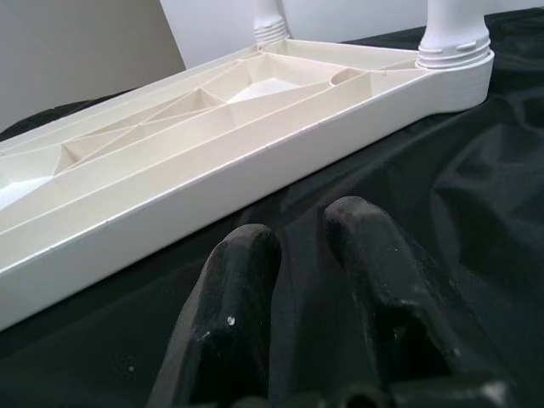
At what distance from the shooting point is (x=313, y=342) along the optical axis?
11.9 centimetres

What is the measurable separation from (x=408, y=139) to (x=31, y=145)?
346mm

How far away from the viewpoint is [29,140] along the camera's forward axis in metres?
0.342

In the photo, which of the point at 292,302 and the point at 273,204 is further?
the point at 273,204

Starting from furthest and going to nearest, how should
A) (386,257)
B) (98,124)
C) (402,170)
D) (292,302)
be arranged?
(98,124) → (402,170) → (292,302) → (386,257)

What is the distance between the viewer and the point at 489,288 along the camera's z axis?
122 millimetres

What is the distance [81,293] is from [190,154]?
0.327ft

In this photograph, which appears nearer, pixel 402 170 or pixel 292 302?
pixel 292 302

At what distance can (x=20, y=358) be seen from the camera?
0.158 metres

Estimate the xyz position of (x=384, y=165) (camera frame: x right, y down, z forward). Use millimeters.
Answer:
(64, -20, 197)

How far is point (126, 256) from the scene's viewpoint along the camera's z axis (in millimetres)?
179

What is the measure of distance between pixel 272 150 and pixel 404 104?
0.293ft

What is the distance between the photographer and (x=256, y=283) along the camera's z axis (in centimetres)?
7.2

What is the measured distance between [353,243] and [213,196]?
0.123 metres

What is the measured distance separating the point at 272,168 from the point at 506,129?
0.136m

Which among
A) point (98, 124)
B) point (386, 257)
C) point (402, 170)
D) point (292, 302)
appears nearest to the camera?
point (386, 257)

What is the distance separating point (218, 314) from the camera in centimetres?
6.1

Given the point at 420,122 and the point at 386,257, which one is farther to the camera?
the point at 420,122

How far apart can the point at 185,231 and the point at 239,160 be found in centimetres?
4.9

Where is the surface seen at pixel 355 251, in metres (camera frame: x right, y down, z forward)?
(0.017, 0.010, 0.070)

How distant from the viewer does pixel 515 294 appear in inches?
4.63

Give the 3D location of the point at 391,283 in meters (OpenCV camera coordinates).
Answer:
(0.021, 0.015, 0.060)

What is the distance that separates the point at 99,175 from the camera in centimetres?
24.7
